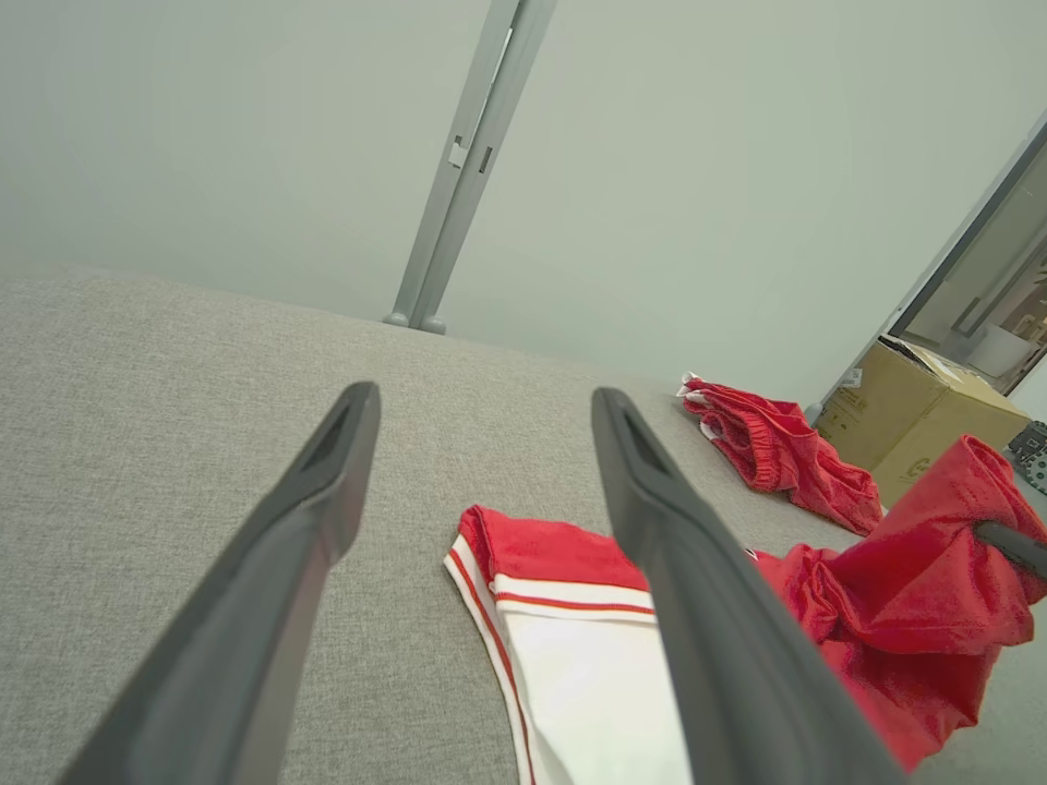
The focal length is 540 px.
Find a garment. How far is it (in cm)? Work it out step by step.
Position in the image: (757, 429)
Edges: (748, 485), (806, 423)
Size in the image = sqrt((806 - 748)^2 + (485 - 423)^2) = 85 px
Actual size: about 6.2 cm
Distance = focal length * actual size / size in the image = 540 * 6.2 / 85 = 39.4 cm
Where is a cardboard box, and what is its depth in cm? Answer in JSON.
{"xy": [922, 401], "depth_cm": 88.7}
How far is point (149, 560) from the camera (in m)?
0.194
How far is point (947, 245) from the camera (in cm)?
91.2
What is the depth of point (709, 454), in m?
0.428
